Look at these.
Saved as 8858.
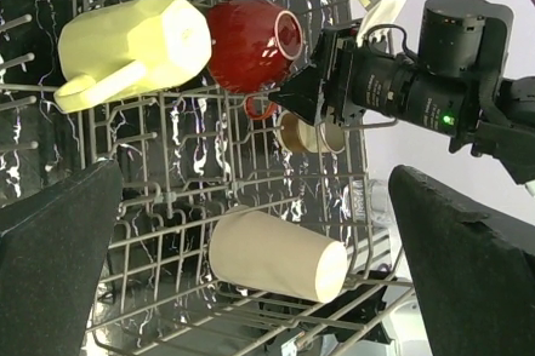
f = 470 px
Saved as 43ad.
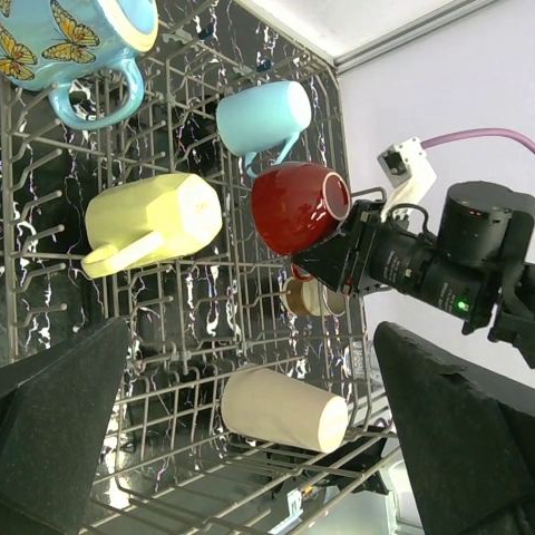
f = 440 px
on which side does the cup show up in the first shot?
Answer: Left.
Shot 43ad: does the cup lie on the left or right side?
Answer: Left.
